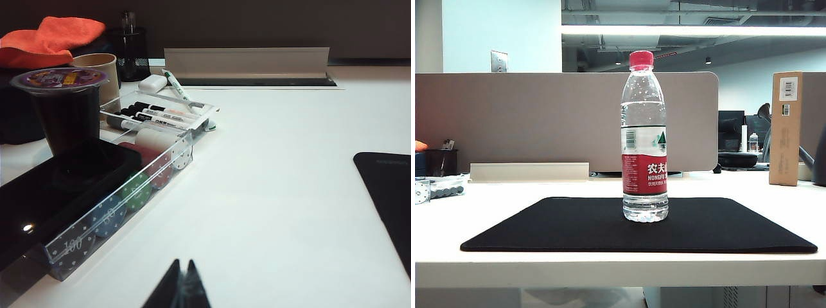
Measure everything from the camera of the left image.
**Question:** What side-to-side motion aligns the claw with the dark sealed cup seen at column 64, row 109? Give it in millimeters. Return JSON. Use signs: + is right.
**Answer:** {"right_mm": -144}

**Question:** How far does the TCP still need to travel forward to reach the level of the dark sealed cup seen at column 64, row 109? Give it in millimeters. Return JSON.
**Answer:** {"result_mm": 222}

